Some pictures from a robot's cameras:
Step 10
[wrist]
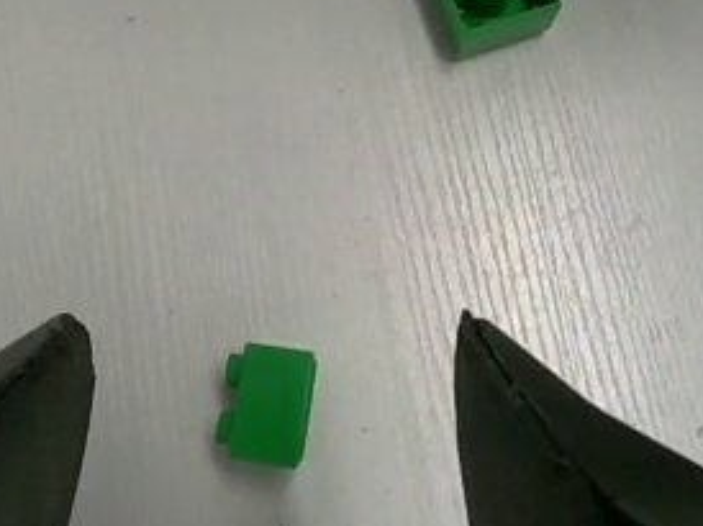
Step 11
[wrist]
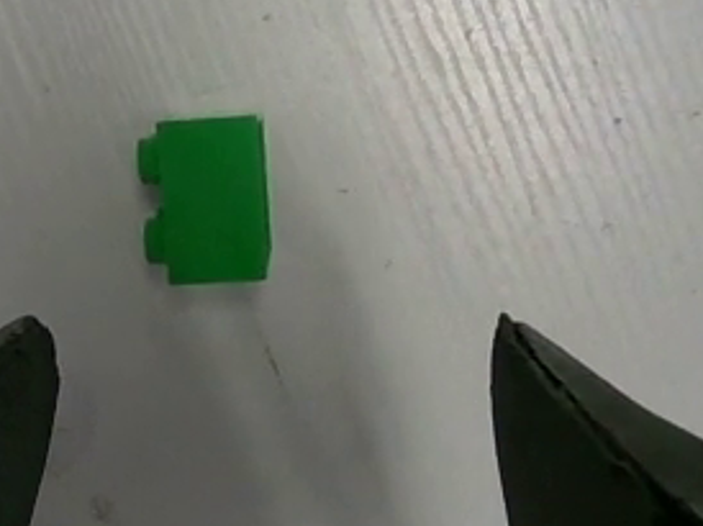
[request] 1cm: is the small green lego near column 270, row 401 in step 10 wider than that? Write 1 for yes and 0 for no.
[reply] 1
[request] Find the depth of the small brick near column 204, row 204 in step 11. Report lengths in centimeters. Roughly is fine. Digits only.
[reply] 19
